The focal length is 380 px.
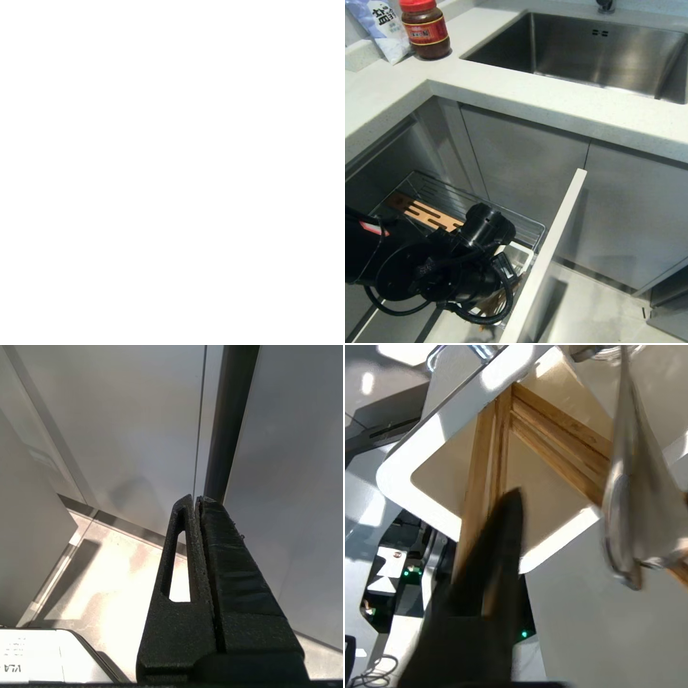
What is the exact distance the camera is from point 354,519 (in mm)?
565

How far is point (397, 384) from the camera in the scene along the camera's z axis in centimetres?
70.9

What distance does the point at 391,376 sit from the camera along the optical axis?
0.700 metres

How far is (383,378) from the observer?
70.1cm

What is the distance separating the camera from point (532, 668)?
2.683ft
